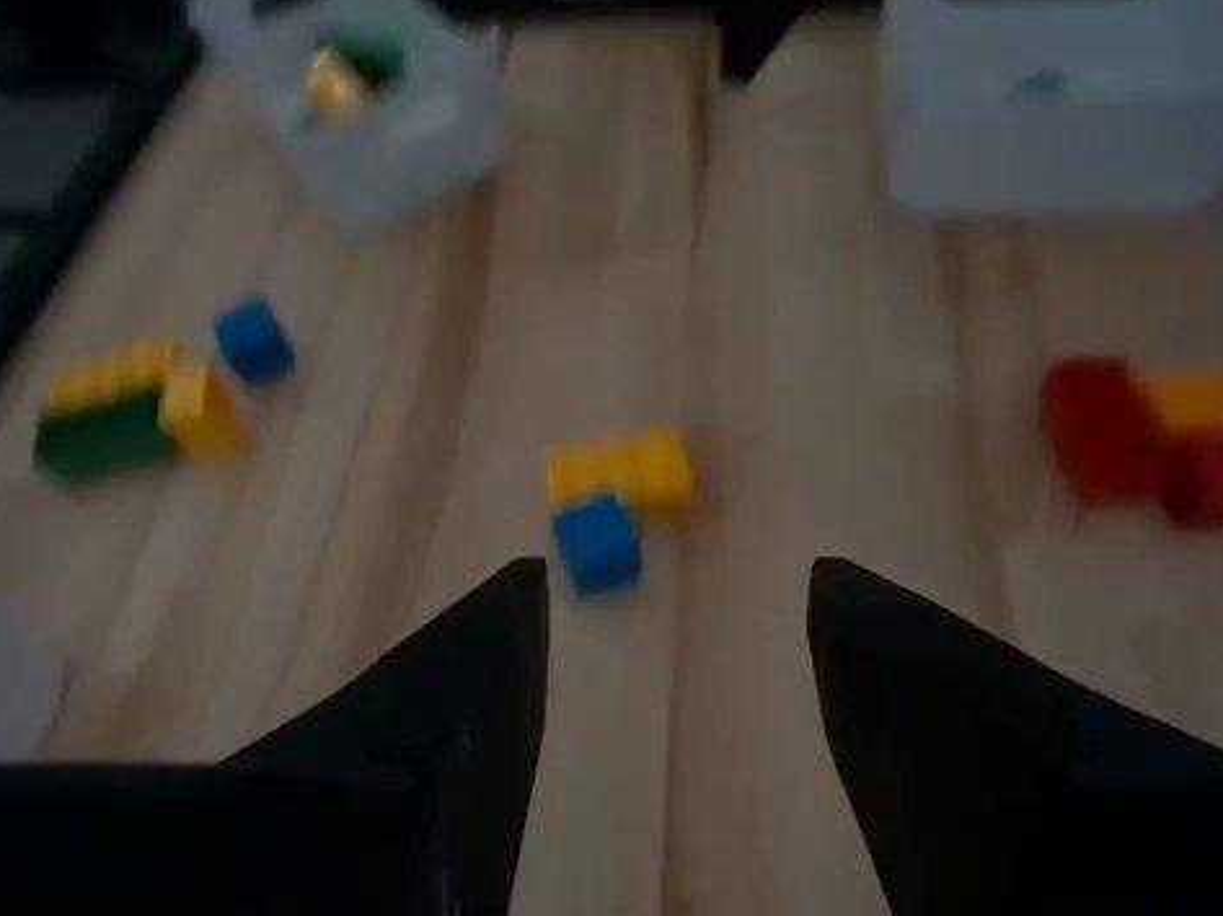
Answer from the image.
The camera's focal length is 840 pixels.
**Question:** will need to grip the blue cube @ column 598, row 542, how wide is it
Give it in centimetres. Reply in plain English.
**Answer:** Close to 3.2 cm.

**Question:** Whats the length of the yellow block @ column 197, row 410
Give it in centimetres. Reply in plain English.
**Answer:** I'd put the yellow block @ column 197, row 410 at 4.7 cm.

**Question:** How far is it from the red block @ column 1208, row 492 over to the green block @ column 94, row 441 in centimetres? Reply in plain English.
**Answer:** I'd say 50.1 cm.

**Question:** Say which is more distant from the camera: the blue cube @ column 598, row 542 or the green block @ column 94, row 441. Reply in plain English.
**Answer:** It's the green block.

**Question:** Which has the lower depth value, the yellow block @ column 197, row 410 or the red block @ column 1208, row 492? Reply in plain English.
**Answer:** It's the red block.

